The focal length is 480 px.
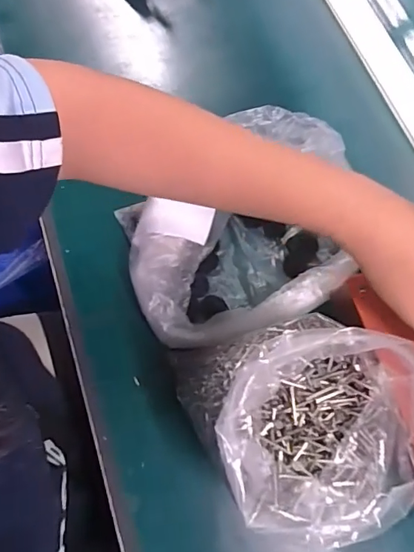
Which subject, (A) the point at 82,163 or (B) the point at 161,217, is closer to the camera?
(A) the point at 82,163

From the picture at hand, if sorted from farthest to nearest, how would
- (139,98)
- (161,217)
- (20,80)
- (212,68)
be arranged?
1. (212,68)
2. (161,217)
3. (139,98)
4. (20,80)

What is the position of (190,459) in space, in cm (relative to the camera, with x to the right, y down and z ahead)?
(-1.3, 12.9, 36.8)

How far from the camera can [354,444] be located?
28.6 centimetres

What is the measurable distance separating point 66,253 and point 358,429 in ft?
0.838

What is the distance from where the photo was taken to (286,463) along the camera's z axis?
28.1 cm

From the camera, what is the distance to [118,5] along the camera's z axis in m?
0.478

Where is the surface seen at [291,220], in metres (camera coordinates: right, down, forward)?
(0.052, -0.037, 0.294)

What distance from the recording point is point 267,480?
0.903 ft

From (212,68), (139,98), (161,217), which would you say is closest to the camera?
(139,98)

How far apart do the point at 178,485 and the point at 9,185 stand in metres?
0.241

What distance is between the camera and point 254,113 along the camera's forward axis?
15.18 inches

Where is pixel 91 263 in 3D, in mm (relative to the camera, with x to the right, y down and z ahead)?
(-99, -14, 403)

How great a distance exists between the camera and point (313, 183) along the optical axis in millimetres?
277

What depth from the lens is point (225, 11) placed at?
489 millimetres

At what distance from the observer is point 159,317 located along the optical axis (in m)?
0.355

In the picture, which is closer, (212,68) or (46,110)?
(46,110)

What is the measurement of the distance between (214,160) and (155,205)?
0.315 feet

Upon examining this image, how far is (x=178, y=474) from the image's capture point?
0.366 metres

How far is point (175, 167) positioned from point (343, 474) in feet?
0.663

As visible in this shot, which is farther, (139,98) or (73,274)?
(73,274)

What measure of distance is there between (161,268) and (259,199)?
10.3 cm

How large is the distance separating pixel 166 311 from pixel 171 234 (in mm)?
58
